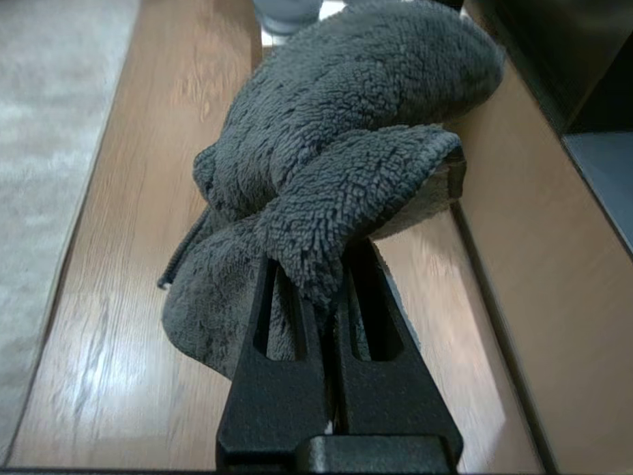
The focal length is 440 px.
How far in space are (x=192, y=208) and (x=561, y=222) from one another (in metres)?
0.76

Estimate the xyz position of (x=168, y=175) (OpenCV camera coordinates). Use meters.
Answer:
(-0.385, -0.162, 1.098)

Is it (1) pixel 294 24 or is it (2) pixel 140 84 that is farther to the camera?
(2) pixel 140 84

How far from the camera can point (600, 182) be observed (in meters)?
0.61

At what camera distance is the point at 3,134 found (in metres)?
1.14

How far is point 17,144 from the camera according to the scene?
1126 millimetres

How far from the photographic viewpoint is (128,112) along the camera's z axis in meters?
1.23

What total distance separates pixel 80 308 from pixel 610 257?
91.9cm

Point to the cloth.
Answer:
[345,134]

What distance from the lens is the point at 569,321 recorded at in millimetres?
674

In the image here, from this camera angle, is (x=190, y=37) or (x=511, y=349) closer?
(x=511, y=349)

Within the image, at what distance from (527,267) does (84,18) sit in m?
1.65

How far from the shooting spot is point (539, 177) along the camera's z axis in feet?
2.40

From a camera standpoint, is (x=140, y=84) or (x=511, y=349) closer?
(x=511, y=349)

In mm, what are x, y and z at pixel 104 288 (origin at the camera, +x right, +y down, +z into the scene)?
(-458, 107, 898)

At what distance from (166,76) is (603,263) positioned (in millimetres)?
1250

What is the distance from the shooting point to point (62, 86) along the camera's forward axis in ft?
4.21

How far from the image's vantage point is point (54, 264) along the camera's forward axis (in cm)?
91.9
